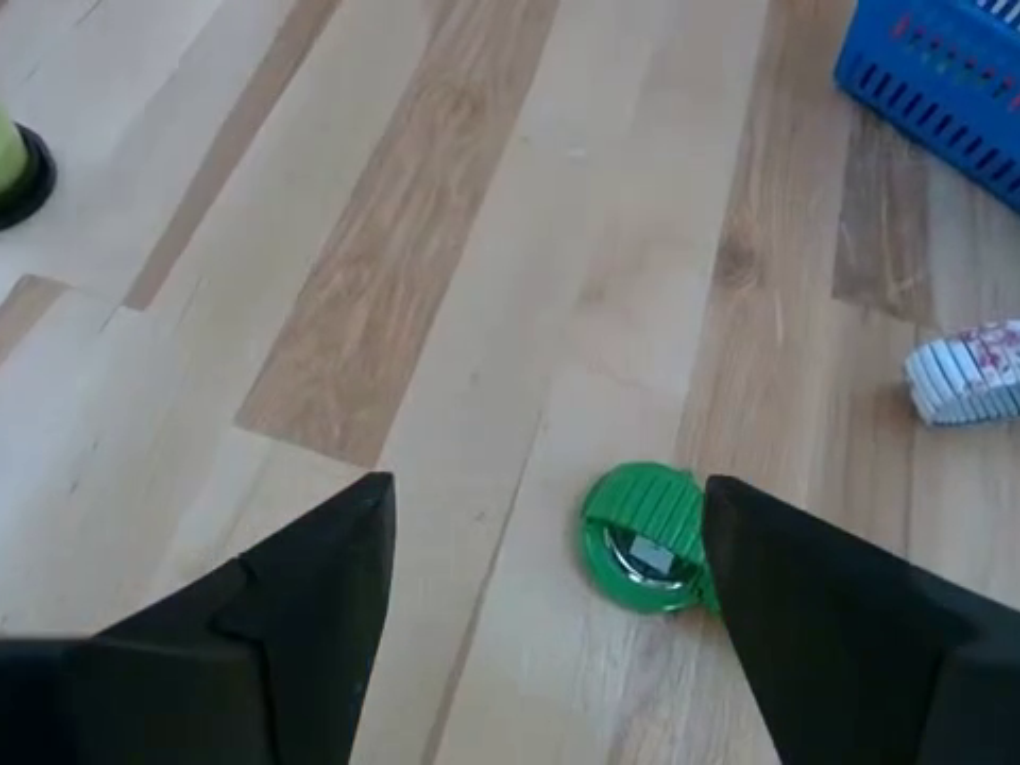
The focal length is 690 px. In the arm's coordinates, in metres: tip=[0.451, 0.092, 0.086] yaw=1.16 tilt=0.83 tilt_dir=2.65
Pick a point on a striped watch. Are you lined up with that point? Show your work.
Striped watch: at (1010, 370)
Going straight down, the gripper lands at: (493, 604)
Error right in the image ≈ 0.148 m
Error up in the image ≈ 0.061 m
Image right, in the arm's axes = (cos(yaw), sin(yaw)) = (cos(1.16), sin(1.16)) = (0.399, 0.917)
Image up, in the arm's axes = (-sin(yaw), cos(yaw)) = (-0.917, 0.399)
Move = error right · image right + error up · image up = 0.148 · (0.399, 0.917) + 0.061 · (-0.917, 0.399) = (0.003, 0.160) m
Target = tip + move = (0.451, 0.092) + (0.003, 0.160) = (0.454, 0.252) m
Distance to move = √(0.003² + 0.160²) = 0.160 m
Lined up (within 0.02 m)? 0.160 ≥ 0.02, so no
